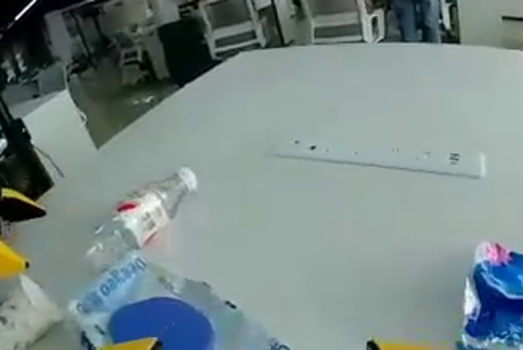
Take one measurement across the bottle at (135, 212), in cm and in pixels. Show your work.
Physical size ≈ 5.6 cm
Edge pixels: (123, 200), (157, 234)
Size in pixels = √((157 - 123)² + (234 - 200)²) = 48 px
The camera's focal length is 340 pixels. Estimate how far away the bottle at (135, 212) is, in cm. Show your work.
Distance = focal length · physical size / size in pixels = 340 · 5.6 / 48 = 39.7 cm
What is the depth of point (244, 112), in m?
0.637
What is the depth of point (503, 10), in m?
1.945
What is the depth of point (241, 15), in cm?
258.9
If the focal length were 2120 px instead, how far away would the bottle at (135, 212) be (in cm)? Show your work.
Distance = focal length · physical size / size in pixels = 2120 · 5.6 / 48 = 247.3 cm
